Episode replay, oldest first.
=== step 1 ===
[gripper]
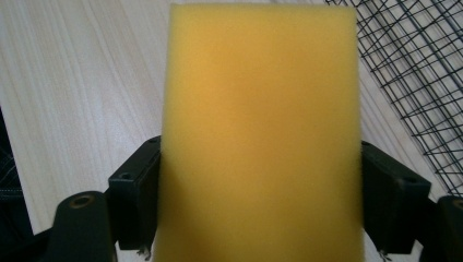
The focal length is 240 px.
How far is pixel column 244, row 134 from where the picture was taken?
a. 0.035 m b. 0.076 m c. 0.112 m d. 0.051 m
b

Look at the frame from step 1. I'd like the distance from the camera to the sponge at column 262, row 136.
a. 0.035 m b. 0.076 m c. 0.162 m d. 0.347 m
b

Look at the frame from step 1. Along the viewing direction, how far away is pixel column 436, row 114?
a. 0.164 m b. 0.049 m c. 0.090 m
a

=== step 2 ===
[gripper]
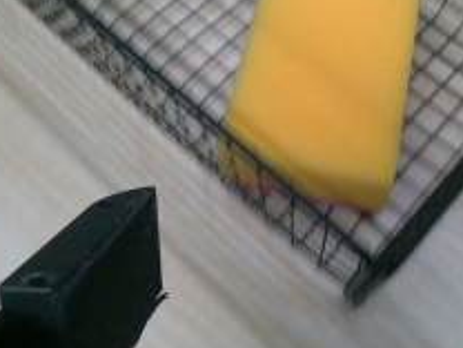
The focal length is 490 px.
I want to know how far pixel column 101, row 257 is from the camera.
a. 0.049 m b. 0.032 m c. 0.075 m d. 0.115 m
c

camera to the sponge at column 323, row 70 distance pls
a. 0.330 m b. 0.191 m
b

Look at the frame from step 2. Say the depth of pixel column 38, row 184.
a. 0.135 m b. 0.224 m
b

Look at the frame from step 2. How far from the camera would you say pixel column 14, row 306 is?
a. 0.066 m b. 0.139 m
a

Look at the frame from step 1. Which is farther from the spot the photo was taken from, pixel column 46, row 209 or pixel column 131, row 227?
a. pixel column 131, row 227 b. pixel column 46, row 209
b

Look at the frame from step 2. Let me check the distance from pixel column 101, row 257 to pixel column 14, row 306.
0.013 m

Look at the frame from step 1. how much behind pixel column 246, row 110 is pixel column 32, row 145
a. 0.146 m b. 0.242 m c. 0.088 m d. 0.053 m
c

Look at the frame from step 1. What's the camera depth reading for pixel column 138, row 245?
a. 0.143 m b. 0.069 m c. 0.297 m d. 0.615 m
b

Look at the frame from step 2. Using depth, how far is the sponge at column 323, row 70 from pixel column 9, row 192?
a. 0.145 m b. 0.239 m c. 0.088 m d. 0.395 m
a

